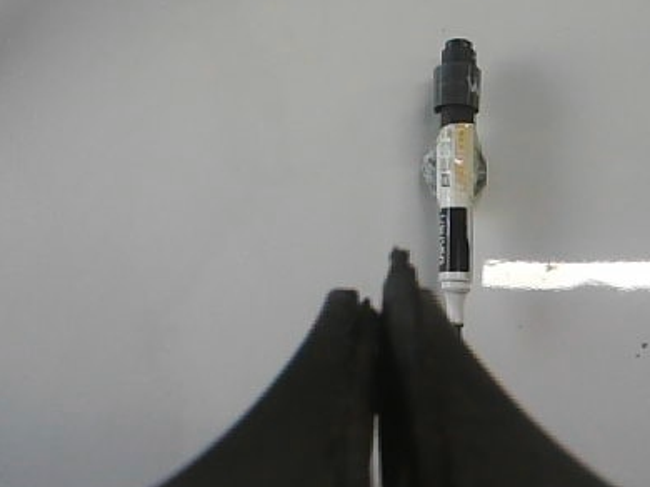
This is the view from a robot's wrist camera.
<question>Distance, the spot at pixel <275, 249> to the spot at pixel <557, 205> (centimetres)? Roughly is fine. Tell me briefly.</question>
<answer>Straight-line distance, the spot at pixel <275, 249> to the spot at pixel <557, 205>: 13 cm.</answer>
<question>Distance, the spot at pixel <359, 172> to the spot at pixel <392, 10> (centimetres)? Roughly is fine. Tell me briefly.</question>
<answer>Straight-line distance, the spot at pixel <359, 172> to the spot at pixel <392, 10>: 8 cm.</answer>
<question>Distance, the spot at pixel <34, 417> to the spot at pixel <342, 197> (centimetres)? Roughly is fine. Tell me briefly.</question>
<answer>Straight-line distance, the spot at pixel <34, 417> to the spot at pixel <342, 197>: 17 cm.</answer>
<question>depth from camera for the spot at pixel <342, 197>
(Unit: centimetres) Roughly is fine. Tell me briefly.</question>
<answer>The spot at pixel <342, 197> appears at a camera distance of 39 cm.</answer>
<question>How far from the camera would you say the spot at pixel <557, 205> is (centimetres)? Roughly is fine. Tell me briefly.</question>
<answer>Seen from the camera, the spot at pixel <557, 205> lies at a depth of 37 cm.</answer>
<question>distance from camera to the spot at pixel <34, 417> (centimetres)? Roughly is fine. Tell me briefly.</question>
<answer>The spot at pixel <34, 417> is at a depth of 39 cm.</answer>
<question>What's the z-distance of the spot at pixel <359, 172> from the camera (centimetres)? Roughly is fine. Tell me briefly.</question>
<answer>The camera sees the spot at pixel <359, 172> at a depth of 39 cm.</answer>
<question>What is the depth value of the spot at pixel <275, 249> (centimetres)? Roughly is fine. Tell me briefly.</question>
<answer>Along the camera's viewing axis, the spot at pixel <275, 249> is 39 cm out.</answer>
